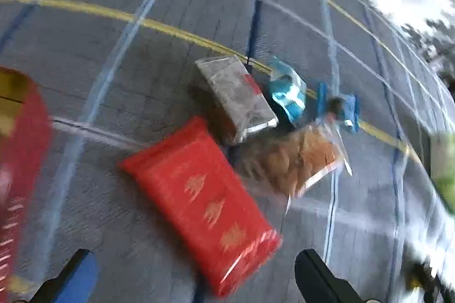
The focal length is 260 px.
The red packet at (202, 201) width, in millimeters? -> 52
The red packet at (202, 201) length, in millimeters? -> 104
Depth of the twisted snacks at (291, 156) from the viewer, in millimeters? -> 179
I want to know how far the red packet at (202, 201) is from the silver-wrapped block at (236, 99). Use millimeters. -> 70
